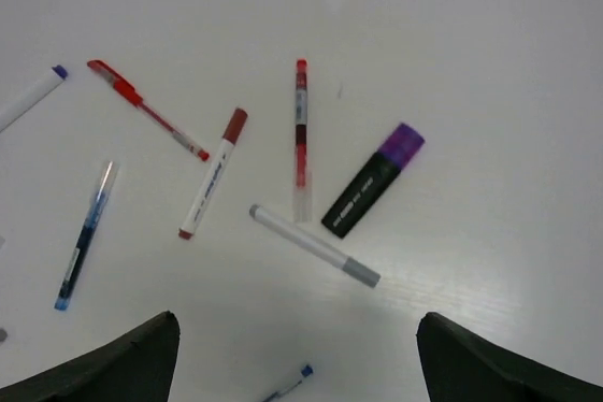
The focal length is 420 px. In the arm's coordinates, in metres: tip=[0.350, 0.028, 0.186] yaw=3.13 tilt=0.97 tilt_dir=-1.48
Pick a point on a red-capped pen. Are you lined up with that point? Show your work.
Red-capped pen: at (121, 86)
Where the gripper would land if it went straight down: (336, 313)
Gap right in the image ≈ -0.190 m
Gap up in the image ≈ 0.204 m
Image right, in the arm's axes = (cos(yaw), sin(yaw)) = (cos(3.13), sin(3.13)) = (-1.000, 0.012)
Image up, in the arm's axes = (-sin(yaw), cos(yaw)) = (-0.012, -1.000)
Move = gap right * image right + gap up * image up = -0.190 * (-1.000, 0.012) + 0.204 * (-0.012, -1.000) = (0.188, -0.206) m
New position = tip + move = (0.350, 0.028) + (0.188, -0.206) = (0.538, -0.178) m
Distance to move = sqrt(0.188^2 + (-0.206)^2) = 0.279 m
Lined up (within 0.02 m)? 0.279 >= 0.02, so no
